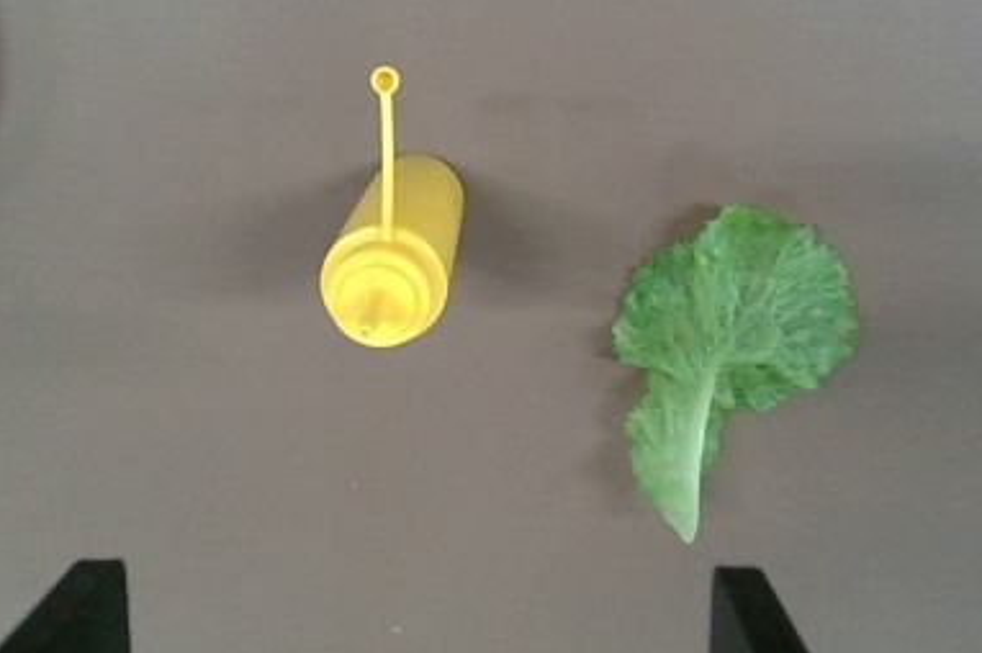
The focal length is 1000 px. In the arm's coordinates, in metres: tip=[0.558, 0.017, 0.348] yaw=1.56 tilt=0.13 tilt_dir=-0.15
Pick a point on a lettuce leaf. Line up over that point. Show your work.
Lettuce leaf: at (736, 314)
Going straight down, the gripper lands at: (477, 180)
Error right in the picture ≈ 0.129 m
Error up in the picture ≈ -0.067 m
Picture right, in the arm's axes = (cos(yaw), sin(yaw)) = (cos(1.56), sin(1.56)) = (0.011, 1.000)
Picture up, in the arm's axes = (-sin(yaw), cos(yaw)) = (-1.000, 0.011)
Move = error right × picture right + error up × picture up = 0.129 × (0.011, 1.000) + (-0.067) × (-1.000, 0.011) = (0.068, 0.128) m
Target = tip + move = (0.558, 0.017) + (0.068, 0.128) = (0.626, 0.145) m
Length of the move = √(0.068² + 0.128²) = 0.145 m
Lined up before moving (within 0.02 m)? 0.145 ≥ 0.02, so no
